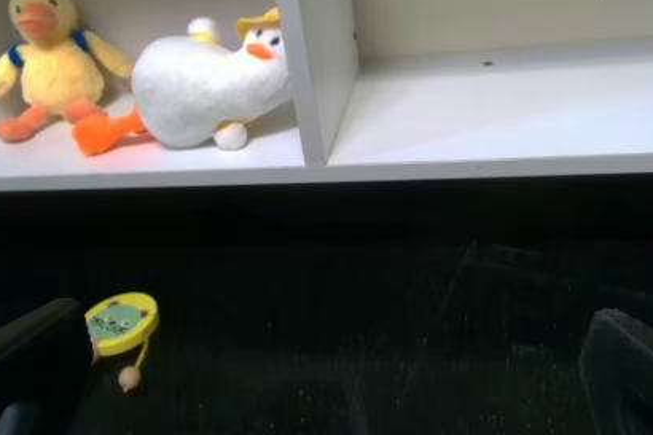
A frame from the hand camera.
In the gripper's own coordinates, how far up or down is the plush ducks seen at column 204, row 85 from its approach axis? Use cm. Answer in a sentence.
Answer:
The TCP, moving up or down in the gripper frame to center on the plush ducks seen at column 204, row 85, needs to go 5.1 centimeters down.
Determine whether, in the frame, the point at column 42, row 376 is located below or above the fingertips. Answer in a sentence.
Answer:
The point at column 42, row 376 appears below the fingertips in the frame.
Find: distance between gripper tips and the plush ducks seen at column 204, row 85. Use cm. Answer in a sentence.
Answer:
Measured at the fingertips, my distance to the plush ducks seen at column 204, row 85 is 27.5 centimeters.
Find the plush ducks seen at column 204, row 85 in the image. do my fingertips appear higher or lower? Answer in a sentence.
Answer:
In the image, the fingertips appear lower than the plush ducks seen at column 204, row 85.
